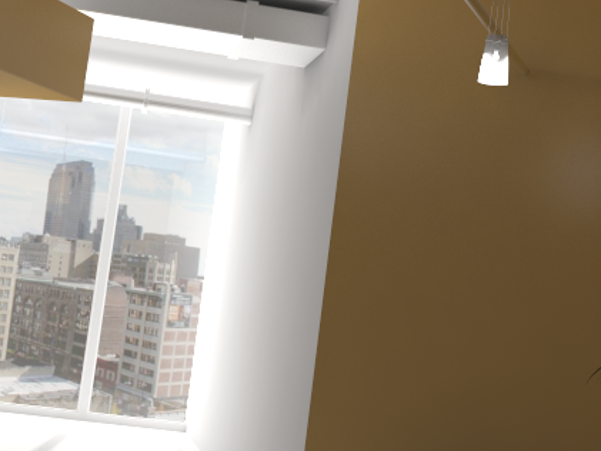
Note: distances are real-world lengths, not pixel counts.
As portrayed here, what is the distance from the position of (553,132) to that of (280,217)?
141 inches

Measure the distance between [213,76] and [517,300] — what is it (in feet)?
23.0

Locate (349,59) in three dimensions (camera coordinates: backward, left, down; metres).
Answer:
(-9.91, -0.38, -1.31)

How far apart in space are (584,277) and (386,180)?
1632mm

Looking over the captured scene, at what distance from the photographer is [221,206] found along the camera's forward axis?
666 inches

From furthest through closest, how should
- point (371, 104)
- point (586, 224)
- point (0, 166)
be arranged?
point (0, 166) > point (371, 104) > point (586, 224)

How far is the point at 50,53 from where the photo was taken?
9.72 m

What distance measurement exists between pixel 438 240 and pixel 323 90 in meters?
2.04

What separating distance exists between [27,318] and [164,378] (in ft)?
6.67

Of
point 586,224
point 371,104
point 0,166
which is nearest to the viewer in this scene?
point 586,224

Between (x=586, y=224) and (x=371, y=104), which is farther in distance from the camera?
(x=371, y=104)

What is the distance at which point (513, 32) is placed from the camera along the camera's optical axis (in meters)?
9.41

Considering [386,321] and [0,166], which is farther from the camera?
[0,166]

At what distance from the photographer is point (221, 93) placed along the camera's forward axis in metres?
16.5

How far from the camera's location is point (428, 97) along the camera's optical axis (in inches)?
377

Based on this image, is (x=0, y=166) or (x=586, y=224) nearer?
(x=586, y=224)

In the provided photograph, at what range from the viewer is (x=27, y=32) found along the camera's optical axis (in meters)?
9.39

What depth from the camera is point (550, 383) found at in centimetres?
907

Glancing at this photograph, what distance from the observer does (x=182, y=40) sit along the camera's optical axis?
11.4 metres

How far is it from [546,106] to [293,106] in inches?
139

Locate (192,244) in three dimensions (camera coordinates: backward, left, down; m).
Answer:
(-17.61, 1.51, 0.26)

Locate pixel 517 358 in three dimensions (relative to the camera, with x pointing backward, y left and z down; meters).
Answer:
(-9.17, -1.55, 0.95)

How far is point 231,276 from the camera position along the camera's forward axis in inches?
589
